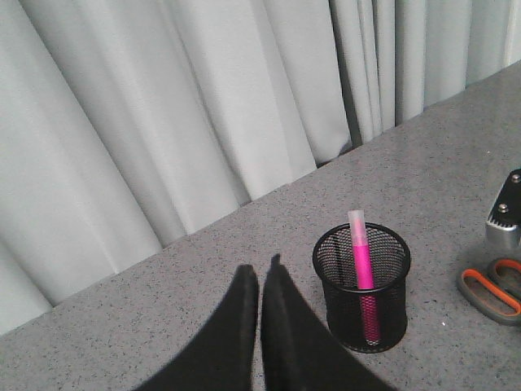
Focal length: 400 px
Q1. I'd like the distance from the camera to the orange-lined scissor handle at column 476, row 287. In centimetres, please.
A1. 42.9

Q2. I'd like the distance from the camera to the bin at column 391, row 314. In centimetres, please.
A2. 37.2

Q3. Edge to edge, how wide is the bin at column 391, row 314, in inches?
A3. 3.1

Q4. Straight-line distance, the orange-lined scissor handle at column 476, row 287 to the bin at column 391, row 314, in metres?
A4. 0.123

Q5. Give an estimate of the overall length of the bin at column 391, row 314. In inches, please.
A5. 5.4

